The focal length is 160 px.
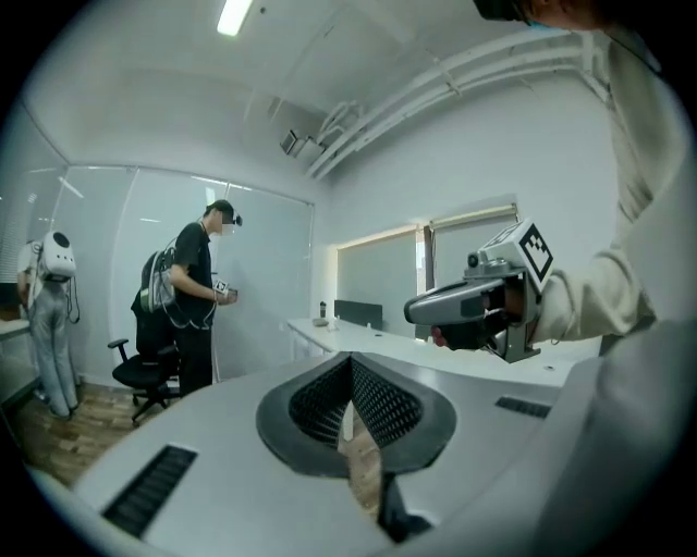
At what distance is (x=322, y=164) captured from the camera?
203.2cm

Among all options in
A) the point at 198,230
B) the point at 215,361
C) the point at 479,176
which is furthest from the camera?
the point at 215,361

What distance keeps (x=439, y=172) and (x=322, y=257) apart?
67.36 inches

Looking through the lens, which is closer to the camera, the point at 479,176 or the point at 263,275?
the point at 479,176

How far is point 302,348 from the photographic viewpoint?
2.046 meters

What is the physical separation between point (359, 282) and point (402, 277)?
0.589 meters

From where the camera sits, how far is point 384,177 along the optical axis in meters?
1.611

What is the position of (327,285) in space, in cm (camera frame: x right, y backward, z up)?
(-31.2, -229.6, -14.9)

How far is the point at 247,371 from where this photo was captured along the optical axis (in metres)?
1.543

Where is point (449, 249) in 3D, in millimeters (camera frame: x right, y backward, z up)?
(834, -1241, 213)

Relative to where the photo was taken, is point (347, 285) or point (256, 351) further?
point (347, 285)

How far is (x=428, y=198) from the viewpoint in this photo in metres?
1.230

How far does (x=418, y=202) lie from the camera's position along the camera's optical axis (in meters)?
1.300

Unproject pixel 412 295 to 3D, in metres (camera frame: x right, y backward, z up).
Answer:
(0.573, -1.435, -0.186)

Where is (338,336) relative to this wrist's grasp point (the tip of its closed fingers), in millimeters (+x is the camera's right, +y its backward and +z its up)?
(-101, -1199, -460)

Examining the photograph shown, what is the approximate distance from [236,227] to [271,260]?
546 mm

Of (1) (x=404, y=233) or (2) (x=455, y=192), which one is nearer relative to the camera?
(2) (x=455, y=192)

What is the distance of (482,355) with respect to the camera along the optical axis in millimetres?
775

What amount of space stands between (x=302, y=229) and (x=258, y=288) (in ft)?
3.127

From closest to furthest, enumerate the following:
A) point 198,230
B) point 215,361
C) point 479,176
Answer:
1. point 198,230
2. point 479,176
3. point 215,361

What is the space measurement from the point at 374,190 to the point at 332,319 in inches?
62.65

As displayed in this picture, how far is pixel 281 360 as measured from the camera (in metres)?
1.812

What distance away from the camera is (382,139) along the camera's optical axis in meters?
1.653

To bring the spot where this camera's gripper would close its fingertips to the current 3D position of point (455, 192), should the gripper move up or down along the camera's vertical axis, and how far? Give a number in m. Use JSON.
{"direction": "up", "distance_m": 0.692}

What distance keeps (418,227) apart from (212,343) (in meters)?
2.370

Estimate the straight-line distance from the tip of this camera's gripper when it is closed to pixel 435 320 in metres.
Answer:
0.100

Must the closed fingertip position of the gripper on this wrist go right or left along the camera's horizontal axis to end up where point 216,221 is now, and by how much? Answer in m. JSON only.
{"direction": "left", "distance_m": 0.850}
